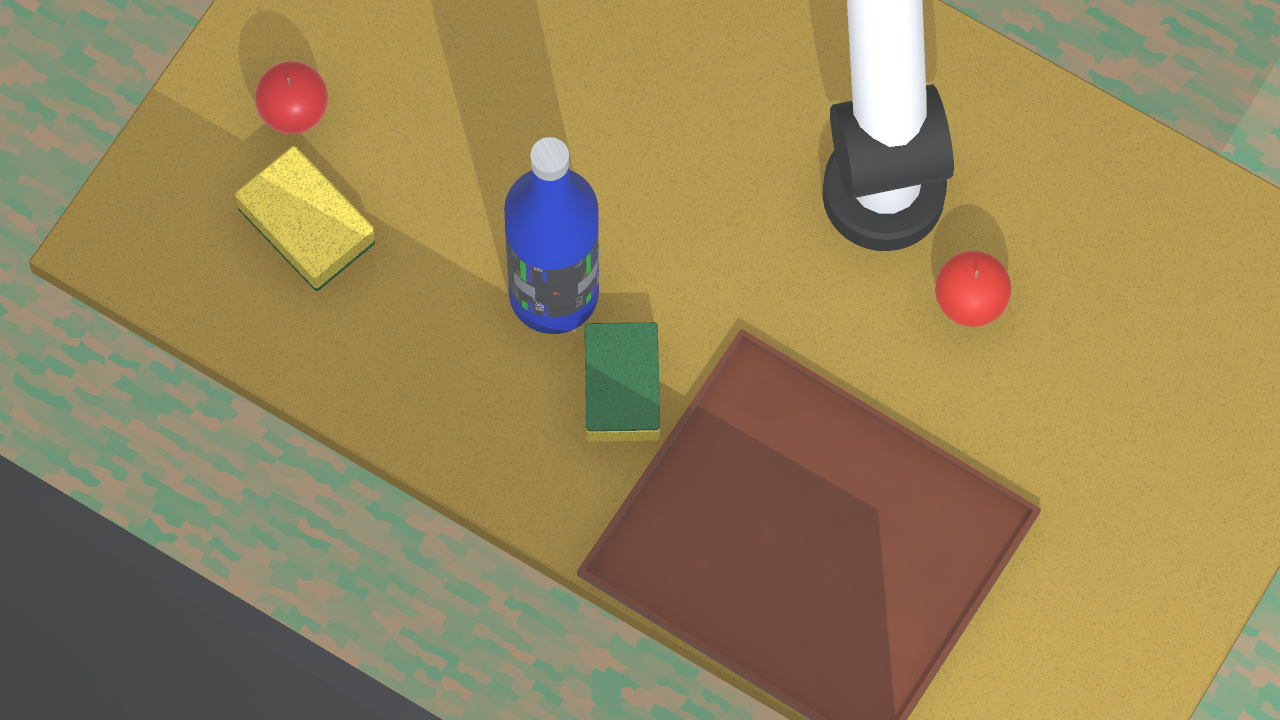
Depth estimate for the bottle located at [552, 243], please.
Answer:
12.0 feet
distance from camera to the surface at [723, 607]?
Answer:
12.3 feet
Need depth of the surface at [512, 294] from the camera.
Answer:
12.5 feet
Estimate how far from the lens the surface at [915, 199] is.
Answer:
12.6 feet
